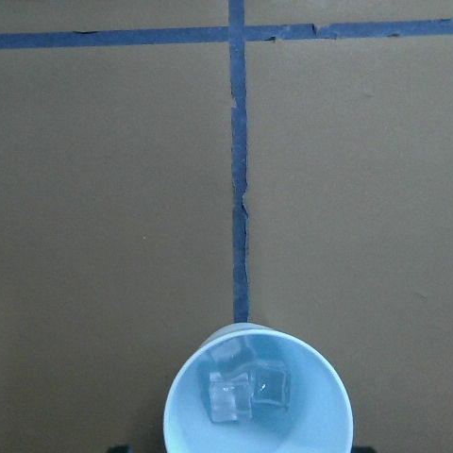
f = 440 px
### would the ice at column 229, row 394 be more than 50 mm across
No

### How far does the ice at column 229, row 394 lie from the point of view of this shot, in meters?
0.253 m

